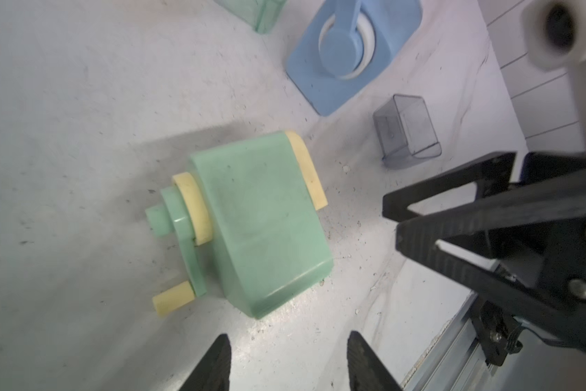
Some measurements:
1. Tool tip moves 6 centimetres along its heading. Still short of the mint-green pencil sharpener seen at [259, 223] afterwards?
No
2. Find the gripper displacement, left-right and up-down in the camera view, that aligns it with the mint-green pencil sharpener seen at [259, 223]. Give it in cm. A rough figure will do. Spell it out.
One centimetre left, then four centimetres up
